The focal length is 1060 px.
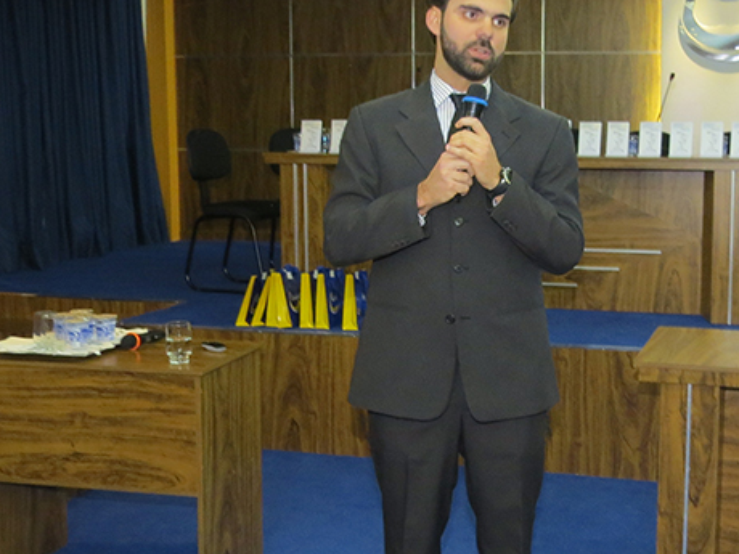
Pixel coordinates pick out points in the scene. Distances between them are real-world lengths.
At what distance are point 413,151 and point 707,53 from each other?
6.21 m

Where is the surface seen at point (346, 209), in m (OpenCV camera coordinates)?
(-0.04, -0.14, 2.21)

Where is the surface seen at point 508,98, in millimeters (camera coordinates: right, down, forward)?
(304, -389, 2276)

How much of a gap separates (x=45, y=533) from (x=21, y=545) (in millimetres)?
129

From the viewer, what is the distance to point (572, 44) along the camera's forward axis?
8.15 metres

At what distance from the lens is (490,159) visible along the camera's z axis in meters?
1.93

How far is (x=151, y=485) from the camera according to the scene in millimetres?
3158

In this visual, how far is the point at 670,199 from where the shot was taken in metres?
5.38

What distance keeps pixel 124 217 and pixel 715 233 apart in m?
5.30

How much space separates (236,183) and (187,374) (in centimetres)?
642

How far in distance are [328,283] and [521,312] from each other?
279 centimetres

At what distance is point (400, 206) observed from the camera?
208cm

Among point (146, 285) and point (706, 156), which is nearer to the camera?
point (706, 156)

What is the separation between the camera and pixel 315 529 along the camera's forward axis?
148 inches

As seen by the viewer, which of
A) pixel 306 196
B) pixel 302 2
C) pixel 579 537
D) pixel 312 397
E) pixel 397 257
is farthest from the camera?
pixel 302 2

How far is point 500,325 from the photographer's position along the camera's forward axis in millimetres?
2162

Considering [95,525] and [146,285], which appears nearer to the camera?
[95,525]

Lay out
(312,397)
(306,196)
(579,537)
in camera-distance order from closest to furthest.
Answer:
1. (579,537)
2. (312,397)
3. (306,196)

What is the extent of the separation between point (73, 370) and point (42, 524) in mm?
687

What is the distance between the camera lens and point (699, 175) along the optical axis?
17.5ft

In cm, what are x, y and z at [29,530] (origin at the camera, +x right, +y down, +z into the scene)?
(-106, 80, 354)

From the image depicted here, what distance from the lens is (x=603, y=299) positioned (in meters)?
5.56

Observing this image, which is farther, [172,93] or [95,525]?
[172,93]
